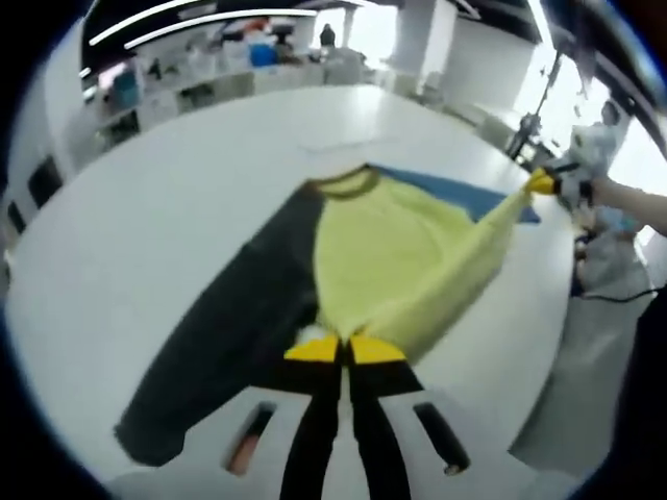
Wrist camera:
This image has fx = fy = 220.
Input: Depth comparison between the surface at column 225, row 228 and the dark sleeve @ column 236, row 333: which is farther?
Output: The surface at column 225, row 228.
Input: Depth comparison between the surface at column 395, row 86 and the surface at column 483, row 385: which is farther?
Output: The surface at column 395, row 86.
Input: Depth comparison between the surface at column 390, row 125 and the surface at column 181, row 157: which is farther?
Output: The surface at column 390, row 125.
